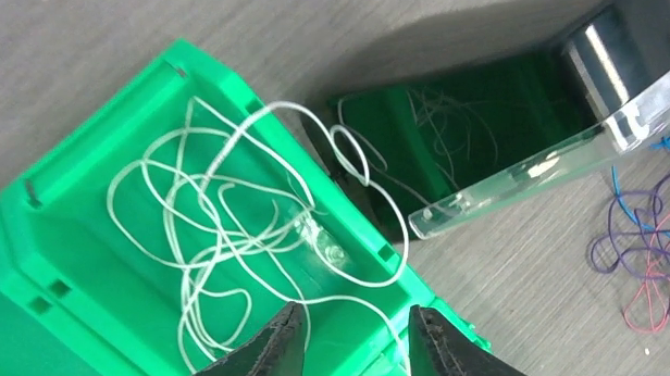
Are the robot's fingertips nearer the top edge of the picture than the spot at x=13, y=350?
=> Yes.
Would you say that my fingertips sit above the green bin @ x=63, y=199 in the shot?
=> No.
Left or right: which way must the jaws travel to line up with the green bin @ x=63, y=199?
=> Left.
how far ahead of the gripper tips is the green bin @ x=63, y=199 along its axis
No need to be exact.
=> About 84 mm.
